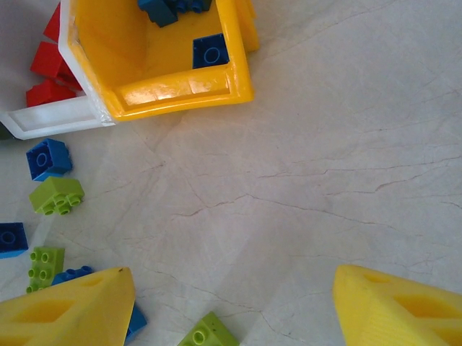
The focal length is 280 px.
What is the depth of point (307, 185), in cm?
20.6
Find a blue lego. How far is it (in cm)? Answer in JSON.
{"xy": [48, 158], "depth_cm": 27.2}
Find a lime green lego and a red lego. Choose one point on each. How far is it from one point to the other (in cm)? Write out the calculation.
Lime green lego: at (56, 194), depth ≈ 25.2 cm
Red lego: at (48, 91), depth ≈ 26.6 cm
Gap in the image plane ≈ 9.8 cm
Depth gap = 26.6 - 25.2 = 1.4 cm
Distance = sqrt(gap in the image plane^2 + depth gap^2) = sqrt(9.8^2 + 1.4^2) = 9.9 cm
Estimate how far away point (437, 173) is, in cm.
17.9
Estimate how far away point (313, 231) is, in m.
0.200
